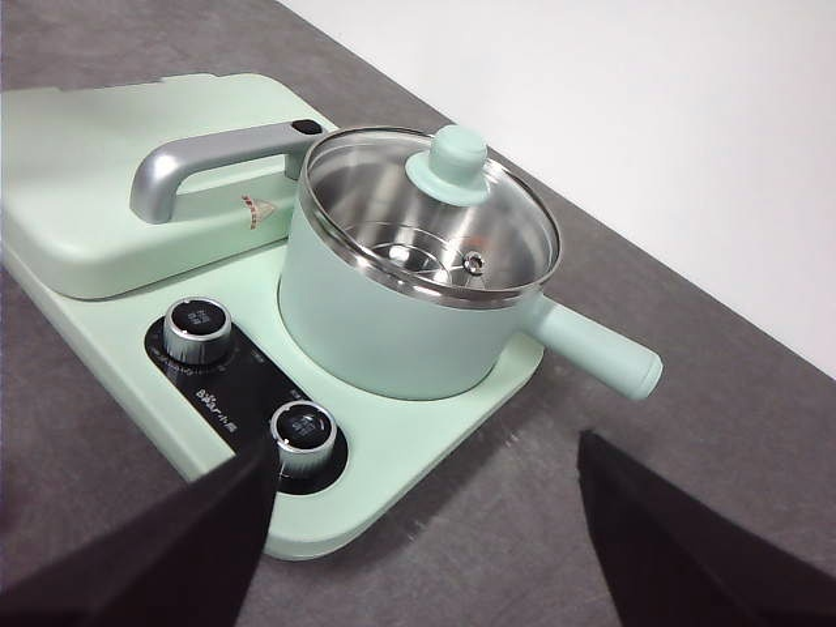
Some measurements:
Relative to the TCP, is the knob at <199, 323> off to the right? no
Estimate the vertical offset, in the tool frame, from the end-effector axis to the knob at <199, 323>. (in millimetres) 47 mm down
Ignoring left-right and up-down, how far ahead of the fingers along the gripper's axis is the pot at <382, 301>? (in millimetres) 177 mm
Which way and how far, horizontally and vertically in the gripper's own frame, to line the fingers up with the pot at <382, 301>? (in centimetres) 2.4 cm left and 3.1 cm down
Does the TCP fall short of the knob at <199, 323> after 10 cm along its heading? yes
